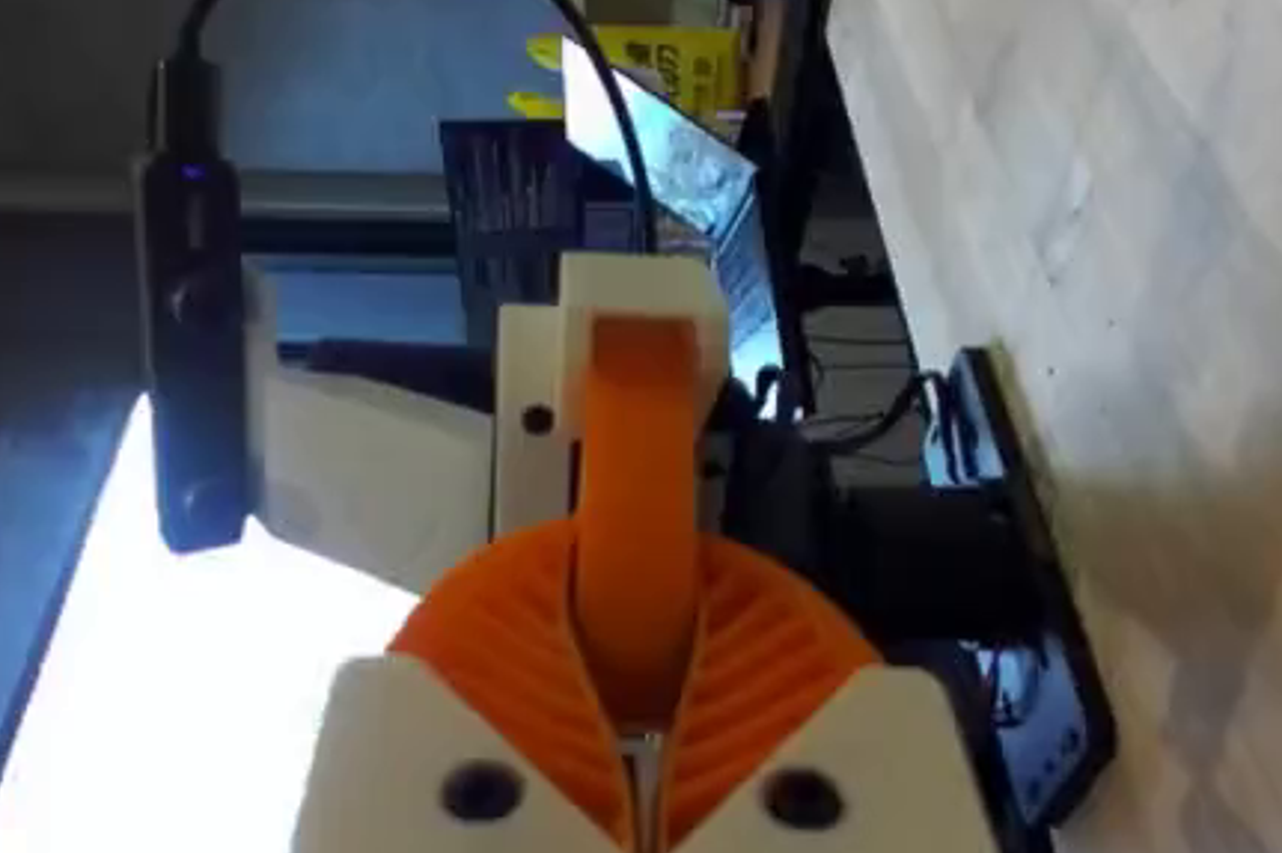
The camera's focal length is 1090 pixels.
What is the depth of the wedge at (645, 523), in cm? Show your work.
True size ≈ 1.7 cm
Edges: (576, 522), (698, 524)
Apparent size = √((698 - 576)² + (524 - 522)²) = 122 px
Depth = focal length × true size / apparent size = 1090 × 1.7 / 122 = 15.2 cm
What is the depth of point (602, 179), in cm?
199.4
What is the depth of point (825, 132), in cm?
130.6
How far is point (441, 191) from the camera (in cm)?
351.2
